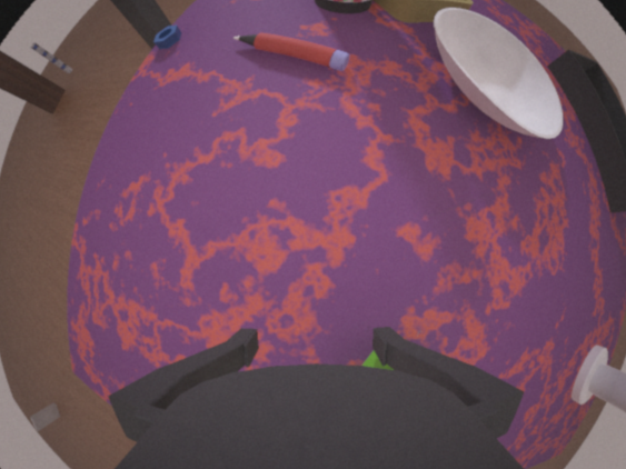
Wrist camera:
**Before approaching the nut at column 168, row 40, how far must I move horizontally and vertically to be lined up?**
The planar move that aligns the end effector with the nut at column 168, row 40 is 0.147 meters left and 0.261 meters up.

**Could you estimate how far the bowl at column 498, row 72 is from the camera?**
From the lens, the bowl at column 498, row 72 is about 0.136 meters away.

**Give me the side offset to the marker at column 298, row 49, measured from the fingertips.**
The lateral offset of the marker at column 298, row 49 from the gripper fingertips is 0.013 meters left.

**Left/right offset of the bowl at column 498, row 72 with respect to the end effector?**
Compared with the fingertips, the bowl at column 498, row 72 sits off to the side by 0.185 meters right.

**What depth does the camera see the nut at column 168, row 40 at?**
Judging by eye, the nut at column 168, row 40 is 0.131 meters from the camera.

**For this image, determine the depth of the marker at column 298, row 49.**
In this image, the depth of the marker at column 298, row 49 is roughly 0.129 meters.

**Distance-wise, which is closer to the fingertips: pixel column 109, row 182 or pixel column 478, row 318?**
Of pixel column 109, row 182 and pixel column 478, row 318, the one the claw is nearest to is pixel column 478, row 318.

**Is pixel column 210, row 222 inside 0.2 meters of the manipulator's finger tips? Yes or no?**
Yes

